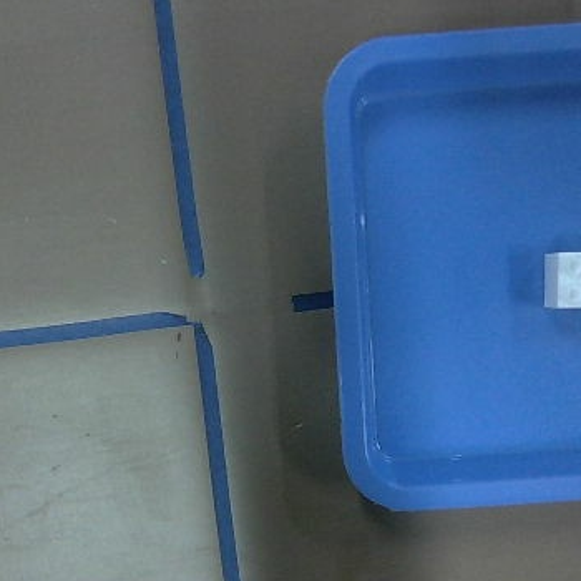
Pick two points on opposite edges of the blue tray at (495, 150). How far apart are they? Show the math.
Real size ≈ 26.4 cm
Opposite edges: (530, 29), (556, 500)
Size in the image = √((556 − 530)² + (500 − 29)²) = 472 px
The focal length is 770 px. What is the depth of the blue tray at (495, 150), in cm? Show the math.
Distance from the camera = focal length × real size / size in the image = 770 × 26.4 / 472 = 43.1 cm
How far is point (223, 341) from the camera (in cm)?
47.0
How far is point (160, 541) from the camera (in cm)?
48.2
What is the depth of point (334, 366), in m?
0.470
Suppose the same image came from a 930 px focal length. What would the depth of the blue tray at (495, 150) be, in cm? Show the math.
Distance from the camera = focal length × real size / size in the image = 930 × 26.4 / 472 = 52.0 cm
